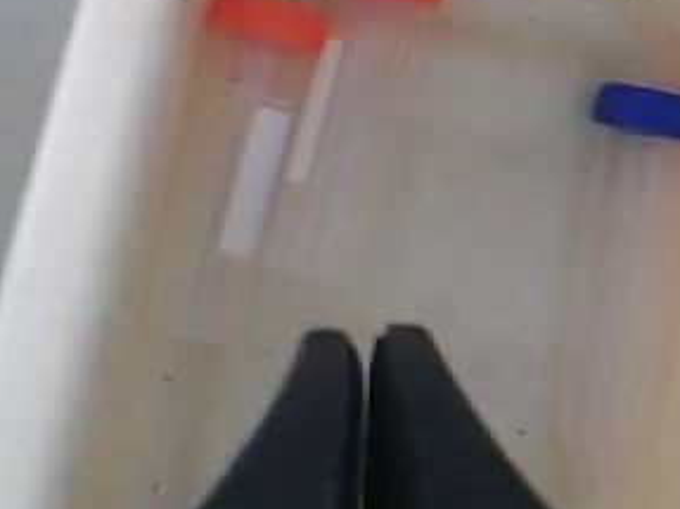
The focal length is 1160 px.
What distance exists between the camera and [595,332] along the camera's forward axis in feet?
1.192

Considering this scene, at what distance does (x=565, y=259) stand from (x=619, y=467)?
0.064m

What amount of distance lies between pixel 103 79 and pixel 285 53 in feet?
0.414

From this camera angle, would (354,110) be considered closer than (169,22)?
No

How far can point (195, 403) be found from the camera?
36.1 cm

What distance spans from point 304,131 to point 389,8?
4.7 centimetres

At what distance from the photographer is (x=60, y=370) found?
0.904 feet

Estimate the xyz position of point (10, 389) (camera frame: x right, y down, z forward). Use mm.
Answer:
(-63, 25, 232)

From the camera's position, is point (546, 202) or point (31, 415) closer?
point (31, 415)

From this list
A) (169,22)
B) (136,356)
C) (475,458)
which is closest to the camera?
(475,458)

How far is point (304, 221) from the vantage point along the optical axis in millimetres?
361

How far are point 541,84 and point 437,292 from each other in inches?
2.87

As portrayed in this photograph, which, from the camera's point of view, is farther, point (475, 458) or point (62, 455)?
point (62, 455)

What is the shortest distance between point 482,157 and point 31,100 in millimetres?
140

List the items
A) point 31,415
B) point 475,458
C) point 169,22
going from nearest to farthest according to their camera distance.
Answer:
point 475,458
point 31,415
point 169,22

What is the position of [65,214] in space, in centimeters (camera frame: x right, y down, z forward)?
(-5.6, -0.8, 24.1)

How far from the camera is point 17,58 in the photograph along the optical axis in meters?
0.360

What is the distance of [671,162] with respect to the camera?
357 mm

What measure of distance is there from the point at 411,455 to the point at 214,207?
271 millimetres

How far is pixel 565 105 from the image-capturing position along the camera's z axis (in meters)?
0.362

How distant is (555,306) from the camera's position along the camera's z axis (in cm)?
36.3

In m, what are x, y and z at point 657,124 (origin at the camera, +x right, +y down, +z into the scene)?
(0.092, -0.038, 0.336)

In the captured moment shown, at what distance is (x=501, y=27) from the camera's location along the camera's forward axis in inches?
14.23
